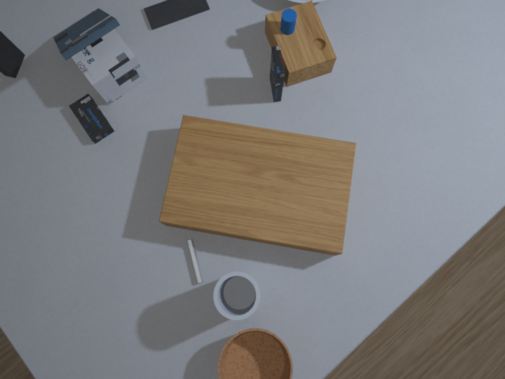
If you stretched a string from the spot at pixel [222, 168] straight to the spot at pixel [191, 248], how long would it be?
0.088 m
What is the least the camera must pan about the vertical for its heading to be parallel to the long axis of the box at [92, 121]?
34 deg
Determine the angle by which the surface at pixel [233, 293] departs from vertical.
90 deg
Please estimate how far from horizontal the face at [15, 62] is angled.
90 deg
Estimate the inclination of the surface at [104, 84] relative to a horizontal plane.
90 deg
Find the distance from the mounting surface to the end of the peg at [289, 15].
0.022 m
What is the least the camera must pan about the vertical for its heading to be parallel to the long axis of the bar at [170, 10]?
70 deg
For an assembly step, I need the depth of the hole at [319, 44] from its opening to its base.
0.004 m
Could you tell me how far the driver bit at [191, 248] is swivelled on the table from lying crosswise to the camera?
74 deg
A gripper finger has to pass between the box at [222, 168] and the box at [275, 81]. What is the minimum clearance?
0.045 m
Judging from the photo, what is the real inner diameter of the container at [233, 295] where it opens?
0.033 m
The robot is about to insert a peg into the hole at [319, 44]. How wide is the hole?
0.015 m
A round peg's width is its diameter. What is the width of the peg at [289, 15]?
0.016 m
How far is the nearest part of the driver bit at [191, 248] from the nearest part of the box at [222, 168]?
0.009 m
